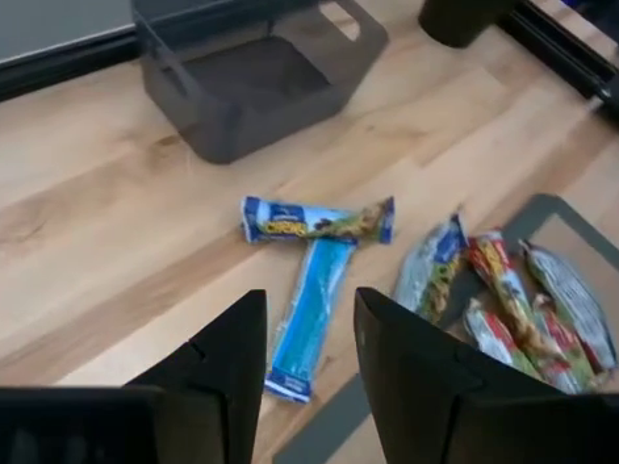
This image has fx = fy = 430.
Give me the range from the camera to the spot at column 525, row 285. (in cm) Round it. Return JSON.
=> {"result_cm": 40}
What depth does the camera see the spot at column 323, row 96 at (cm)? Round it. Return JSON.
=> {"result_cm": 39}
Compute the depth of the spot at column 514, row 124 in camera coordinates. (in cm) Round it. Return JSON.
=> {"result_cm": 52}
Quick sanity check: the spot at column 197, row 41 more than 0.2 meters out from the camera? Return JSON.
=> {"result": true}
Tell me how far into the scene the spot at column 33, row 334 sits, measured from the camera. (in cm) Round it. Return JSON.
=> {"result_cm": 26}
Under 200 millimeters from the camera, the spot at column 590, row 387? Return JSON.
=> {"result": false}
